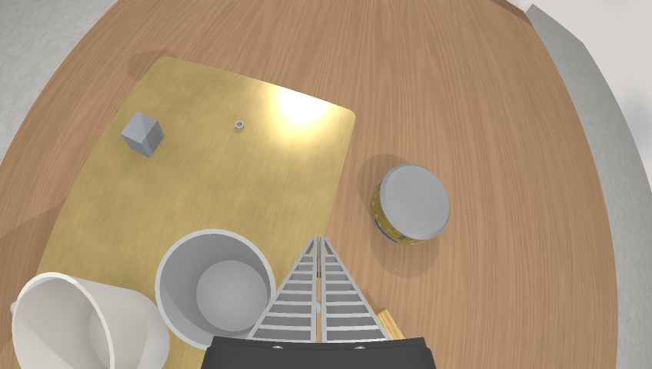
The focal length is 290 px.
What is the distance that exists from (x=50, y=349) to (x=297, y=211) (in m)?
0.265

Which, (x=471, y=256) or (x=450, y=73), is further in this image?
(x=450, y=73)

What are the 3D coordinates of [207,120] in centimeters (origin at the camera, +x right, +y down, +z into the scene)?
(-13.6, -7.4, 30.9)

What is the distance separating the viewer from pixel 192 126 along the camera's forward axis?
0.302m

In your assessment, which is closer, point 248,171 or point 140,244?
point 140,244

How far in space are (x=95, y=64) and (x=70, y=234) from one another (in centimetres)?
25.9

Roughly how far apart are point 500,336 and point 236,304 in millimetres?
308

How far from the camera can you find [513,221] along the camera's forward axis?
13.85 inches

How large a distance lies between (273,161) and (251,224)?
0.072m

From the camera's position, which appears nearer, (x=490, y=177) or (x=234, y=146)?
(x=234, y=146)

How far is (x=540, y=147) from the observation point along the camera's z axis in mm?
439

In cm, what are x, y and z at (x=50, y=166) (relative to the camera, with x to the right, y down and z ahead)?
(-33.7, -2.2, 24.1)

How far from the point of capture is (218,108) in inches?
12.56

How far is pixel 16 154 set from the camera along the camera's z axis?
230mm

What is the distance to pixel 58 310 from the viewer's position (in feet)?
0.476

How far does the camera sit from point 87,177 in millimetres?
249

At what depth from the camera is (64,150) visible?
0.254 metres
